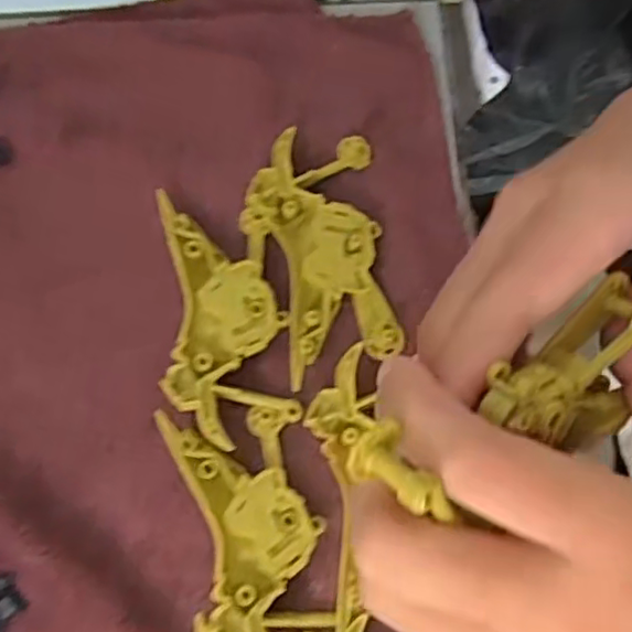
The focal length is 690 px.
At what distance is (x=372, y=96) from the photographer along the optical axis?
309 mm

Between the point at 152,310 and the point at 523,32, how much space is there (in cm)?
89.6

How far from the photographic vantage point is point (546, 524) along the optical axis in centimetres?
14.6

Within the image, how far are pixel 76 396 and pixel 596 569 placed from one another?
205 mm

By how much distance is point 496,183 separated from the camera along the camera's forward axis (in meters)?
0.915

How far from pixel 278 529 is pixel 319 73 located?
0.648 ft

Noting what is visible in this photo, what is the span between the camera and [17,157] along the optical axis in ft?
0.983

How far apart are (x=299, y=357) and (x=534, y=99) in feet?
2.796

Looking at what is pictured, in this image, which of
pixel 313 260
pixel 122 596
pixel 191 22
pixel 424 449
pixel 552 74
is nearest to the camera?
pixel 424 449

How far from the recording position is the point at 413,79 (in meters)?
0.312

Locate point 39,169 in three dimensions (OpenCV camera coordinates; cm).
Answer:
(-12.2, -6.4, 29.9)

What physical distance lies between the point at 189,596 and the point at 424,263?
0.165 m

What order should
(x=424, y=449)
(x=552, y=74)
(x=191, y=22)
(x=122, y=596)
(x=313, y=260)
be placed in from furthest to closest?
(x=552, y=74) > (x=191, y=22) > (x=313, y=260) > (x=122, y=596) > (x=424, y=449)

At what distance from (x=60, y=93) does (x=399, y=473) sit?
245 mm

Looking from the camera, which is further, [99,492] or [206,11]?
[206,11]

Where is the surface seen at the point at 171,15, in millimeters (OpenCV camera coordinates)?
(-68, -140, 320)

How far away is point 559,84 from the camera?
100.8 cm

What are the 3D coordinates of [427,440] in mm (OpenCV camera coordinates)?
(24, 27, 149)

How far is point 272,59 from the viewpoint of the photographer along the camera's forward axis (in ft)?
1.023

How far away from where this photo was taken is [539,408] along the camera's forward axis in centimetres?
16.5

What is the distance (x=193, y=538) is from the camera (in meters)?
0.270

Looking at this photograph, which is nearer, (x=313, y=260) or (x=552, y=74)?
(x=313, y=260)

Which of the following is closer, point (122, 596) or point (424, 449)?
point (424, 449)
